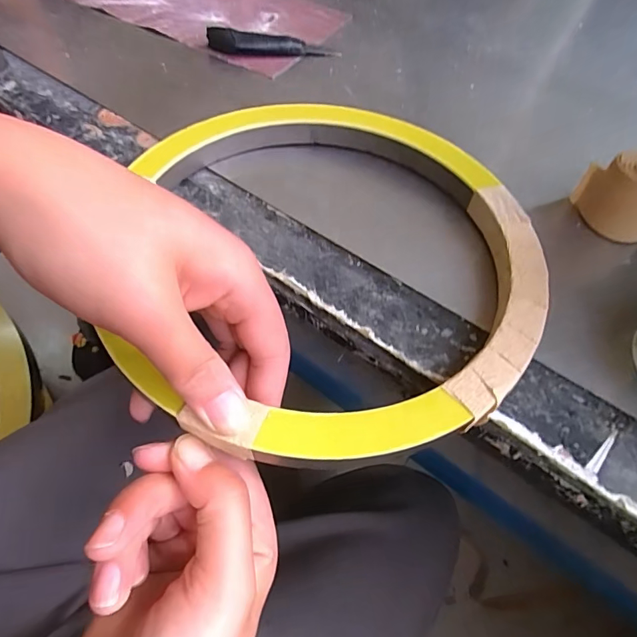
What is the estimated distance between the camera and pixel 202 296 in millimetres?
162

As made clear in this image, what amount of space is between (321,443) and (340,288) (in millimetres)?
90

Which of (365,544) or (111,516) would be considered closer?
(111,516)

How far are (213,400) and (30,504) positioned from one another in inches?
11.05

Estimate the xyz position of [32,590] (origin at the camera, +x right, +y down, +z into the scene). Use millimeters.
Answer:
(-201, 191, 305)

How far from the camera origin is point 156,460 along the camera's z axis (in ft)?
0.55

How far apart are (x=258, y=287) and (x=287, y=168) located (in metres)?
0.15

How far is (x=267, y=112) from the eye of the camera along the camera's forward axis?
0.28 meters

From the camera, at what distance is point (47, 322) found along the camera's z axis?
0.92 meters

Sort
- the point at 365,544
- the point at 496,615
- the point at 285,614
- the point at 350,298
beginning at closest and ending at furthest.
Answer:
the point at 350,298
the point at 285,614
the point at 365,544
the point at 496,615

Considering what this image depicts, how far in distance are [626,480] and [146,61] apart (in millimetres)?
402

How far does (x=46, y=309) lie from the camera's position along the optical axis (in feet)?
3.03

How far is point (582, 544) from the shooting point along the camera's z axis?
1.143 feet

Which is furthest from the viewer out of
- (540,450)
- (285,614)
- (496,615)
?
(496,615)

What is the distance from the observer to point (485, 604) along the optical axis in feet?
2.65

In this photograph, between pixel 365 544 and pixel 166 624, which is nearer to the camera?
pixel 166 624

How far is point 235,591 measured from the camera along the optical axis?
5.80 inches

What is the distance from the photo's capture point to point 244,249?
16.9 centimetres

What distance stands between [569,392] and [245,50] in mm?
328

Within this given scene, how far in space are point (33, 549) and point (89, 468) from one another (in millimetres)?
67

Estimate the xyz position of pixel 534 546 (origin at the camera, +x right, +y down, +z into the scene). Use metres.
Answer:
(0.182, 0.192, 0.375)

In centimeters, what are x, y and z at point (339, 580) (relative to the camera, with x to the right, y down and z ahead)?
(1.6, 19.6, 33.0)

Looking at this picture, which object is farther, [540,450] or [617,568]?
[617,568]
